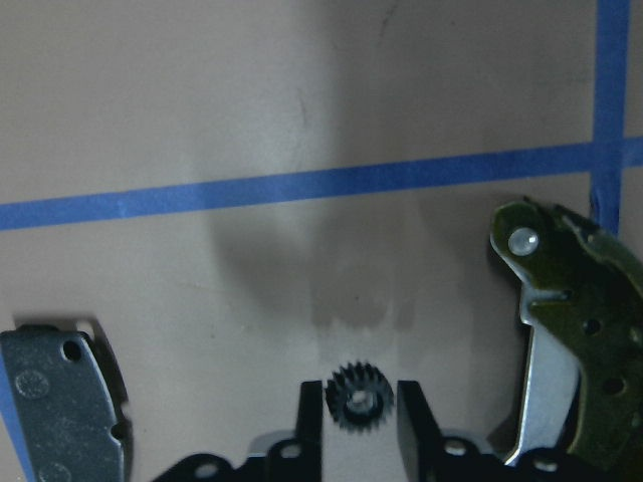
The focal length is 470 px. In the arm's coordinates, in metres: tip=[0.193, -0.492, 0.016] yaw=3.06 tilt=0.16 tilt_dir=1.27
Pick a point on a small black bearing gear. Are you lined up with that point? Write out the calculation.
Small black bearing gear: at (358, 392)
Where the gripper would land: (360, 409)
Offset right in the image ≈ -0.001 m
Offset up in the image ≈ 0.007 m
Image right, in the arm's axes = (cos(yaw), sin(yaw)) = (cos(3.06), sin(3.06)) = (-0.997, 0.082)
Image up, in the arm's axes = (-sin(yaw), cos(yaw)) = (-0.082, -0.997)
Move = offset right × image right + offset up × image up = -0.001 × (-0.997, 0.082) + 0.007 × (-0.082, -0.997) = (0.000, -0.007) m
Goal = tip + move = (0.193, -0.492) + (0.000, -0.007) = (0.193, -0.499) m
Distance to move = √(0.000² + (-0.007)²) = 0.007 m
Lined up (within 0.02 m)? 0.007 < 0.02, so yes
